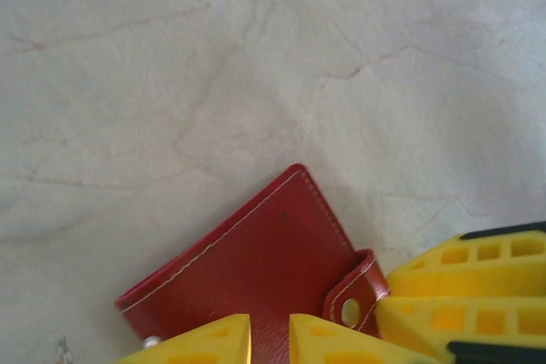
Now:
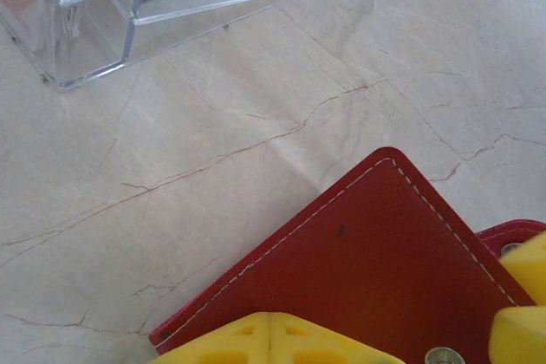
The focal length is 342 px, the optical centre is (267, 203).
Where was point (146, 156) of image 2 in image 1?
[33, 12]
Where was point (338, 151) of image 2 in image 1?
[242, 36]
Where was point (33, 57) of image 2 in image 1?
out of view
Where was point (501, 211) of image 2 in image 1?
[399, 112]
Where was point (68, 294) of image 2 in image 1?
out of view
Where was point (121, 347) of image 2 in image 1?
[12, 190]
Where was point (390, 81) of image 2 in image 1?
out of view
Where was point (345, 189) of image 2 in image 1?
moved
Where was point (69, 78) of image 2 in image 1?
out of view
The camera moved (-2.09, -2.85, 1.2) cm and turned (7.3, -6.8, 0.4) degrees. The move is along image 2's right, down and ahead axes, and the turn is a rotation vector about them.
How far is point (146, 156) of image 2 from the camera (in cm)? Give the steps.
In image 1: (33, 12)
Lens distortion: small
Corrected for the turn = (33, 12) rotated by (-7.3, 6.8, -0.4) degrees = (98, 77)
Shift in y = 77 - 156 = -79 px
Pixels from centre = 77 - 203 = -126 px
Depth = (focal length × move down - pixels from centre × move ahead) / shift = (342 × (-2.85) - (-126) × 1.2) / (-79) = (-974.7 - (-151.2)) / (-79) = -823.5 / (-79) = 10.4 cm
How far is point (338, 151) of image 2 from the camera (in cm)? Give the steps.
In image 1: (242, 36)
Lens distortion: small
Corrected for the turn = (242, 36) rotated by (-7.3, 6.8, -0.4) degrees = (282, 87)
Shift in y = 87 - 151 = -64 px
Pixels from centre = 87 - 203 = -116 px
Depth = (focal length × move down - pixels from centre × move ahead) / shift = (342 × (-2.85) - (-116) × 1.2) / (-64) = (-974.7 - (-139.2)) / (-64) = -835.5 / (-64) = 13.1 cm
